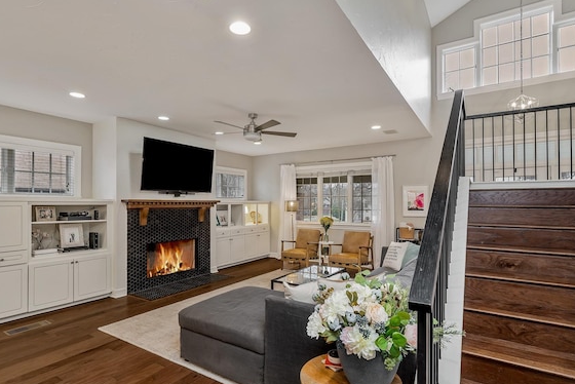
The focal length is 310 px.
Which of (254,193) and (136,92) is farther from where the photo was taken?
(254,193)

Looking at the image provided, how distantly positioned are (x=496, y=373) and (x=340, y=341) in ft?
2.54

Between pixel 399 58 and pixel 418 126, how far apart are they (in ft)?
6.13

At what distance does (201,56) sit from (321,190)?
16.8 feet

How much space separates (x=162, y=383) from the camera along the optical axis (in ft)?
8.03

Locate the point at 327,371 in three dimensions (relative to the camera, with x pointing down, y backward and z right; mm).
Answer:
(948, -1621, 209)

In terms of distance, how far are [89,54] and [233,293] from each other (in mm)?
2554

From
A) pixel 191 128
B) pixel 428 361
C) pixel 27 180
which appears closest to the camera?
pixel 428 361

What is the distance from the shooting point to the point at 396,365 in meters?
1.37

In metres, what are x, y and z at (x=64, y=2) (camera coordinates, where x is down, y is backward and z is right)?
(-1.21, -2.00, -1.43)

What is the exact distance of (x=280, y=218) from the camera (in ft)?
25.3

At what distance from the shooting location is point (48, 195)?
453 centimetres

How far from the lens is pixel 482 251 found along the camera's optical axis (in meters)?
2.15

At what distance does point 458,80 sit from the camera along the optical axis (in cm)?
602

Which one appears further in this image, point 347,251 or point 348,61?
point 347,251

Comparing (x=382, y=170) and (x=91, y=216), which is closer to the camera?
(x=91, y=216)

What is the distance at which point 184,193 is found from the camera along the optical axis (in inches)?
223

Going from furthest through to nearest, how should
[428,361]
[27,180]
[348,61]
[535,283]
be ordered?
[27,180]
[348,61]
[535,283]
[428,361]

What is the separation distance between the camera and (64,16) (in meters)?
2.14

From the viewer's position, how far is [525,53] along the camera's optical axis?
5.45 meters

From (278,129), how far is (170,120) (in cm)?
177

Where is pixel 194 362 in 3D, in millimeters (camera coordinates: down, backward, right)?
(1519, -2713, -825)

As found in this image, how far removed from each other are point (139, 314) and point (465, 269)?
373 centimetres
